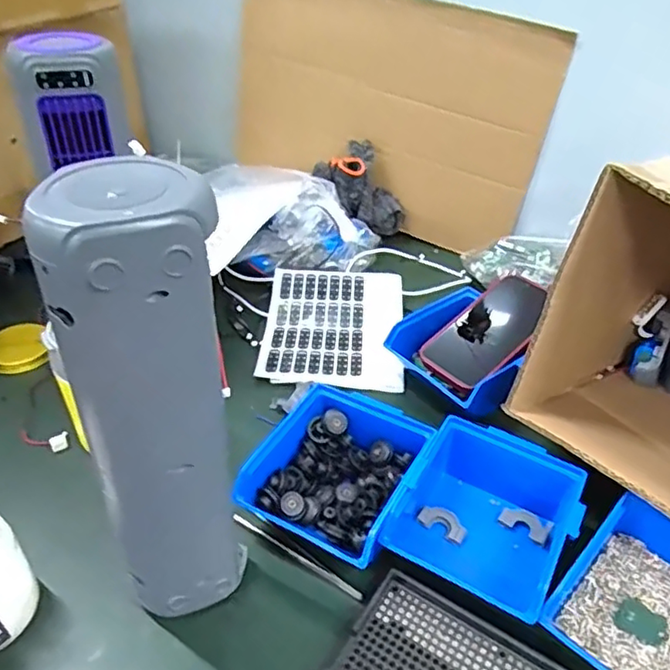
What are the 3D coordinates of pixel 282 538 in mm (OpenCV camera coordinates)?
(-40, 155, 459)

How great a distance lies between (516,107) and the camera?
29.26 inches

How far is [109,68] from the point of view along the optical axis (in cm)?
50.2

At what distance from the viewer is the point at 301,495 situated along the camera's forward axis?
0.49 metres

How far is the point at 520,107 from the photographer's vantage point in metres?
0.74

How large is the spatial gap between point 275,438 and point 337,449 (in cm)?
6.6

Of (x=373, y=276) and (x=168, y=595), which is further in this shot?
(x=373, y=276)

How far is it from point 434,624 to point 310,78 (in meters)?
0.71

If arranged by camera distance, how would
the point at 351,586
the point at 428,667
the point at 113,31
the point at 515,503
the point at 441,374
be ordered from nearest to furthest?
the point at 428,667 < the point at 351,586 < the point at 515,503 < the point at 441,374 < the point at 113,31

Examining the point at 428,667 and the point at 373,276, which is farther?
the point at 373,276

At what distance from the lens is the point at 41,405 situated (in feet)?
1.96

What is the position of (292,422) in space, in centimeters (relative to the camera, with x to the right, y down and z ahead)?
(-3.5, 7.4, 50.5)

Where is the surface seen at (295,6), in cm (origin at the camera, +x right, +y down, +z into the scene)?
(-5.2, -43.3, 79.2)

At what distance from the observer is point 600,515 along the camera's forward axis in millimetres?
432

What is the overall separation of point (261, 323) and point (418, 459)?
1.042 ft

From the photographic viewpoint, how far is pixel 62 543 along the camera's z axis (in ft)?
1.67

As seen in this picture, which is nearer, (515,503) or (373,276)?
(515,503)

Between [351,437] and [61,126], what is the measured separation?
14.20 inches

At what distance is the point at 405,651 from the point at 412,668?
0.01 m

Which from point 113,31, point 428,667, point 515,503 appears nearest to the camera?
point 428,667

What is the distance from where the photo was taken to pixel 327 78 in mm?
827

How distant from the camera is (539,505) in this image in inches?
20.02

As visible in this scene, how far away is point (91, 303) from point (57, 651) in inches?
11.65
